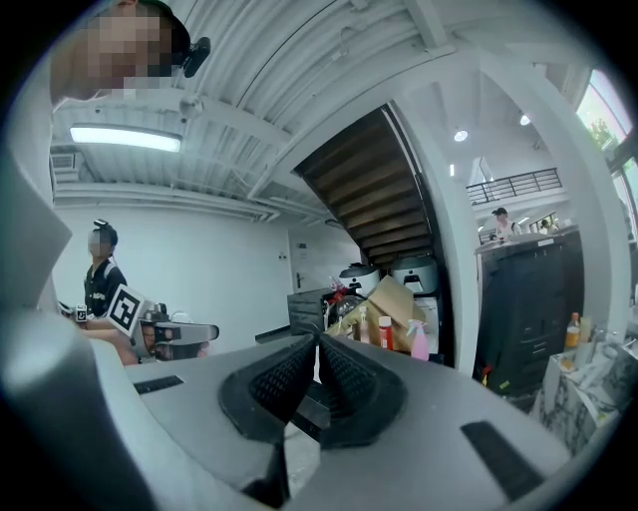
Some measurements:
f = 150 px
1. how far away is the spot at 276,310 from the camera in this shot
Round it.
around 9 feet
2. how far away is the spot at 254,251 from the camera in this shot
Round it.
around 9 feet
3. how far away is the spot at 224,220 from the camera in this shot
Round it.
around 8 feet
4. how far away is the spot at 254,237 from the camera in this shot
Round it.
around 9 feet
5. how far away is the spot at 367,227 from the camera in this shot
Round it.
around 8 feet
